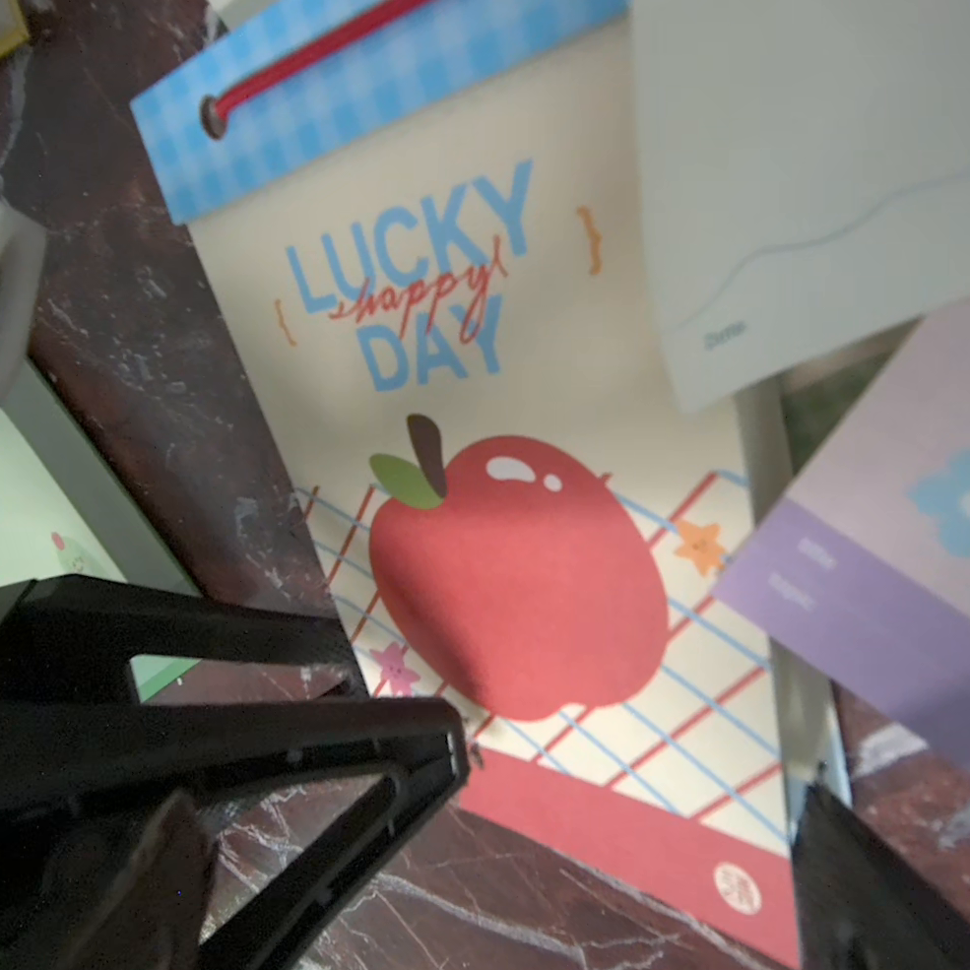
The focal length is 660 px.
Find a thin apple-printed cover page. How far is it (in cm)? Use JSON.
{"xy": [524, 512], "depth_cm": 11.0}
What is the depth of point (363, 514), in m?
0.129
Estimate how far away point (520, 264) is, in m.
0.093
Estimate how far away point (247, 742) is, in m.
0.104
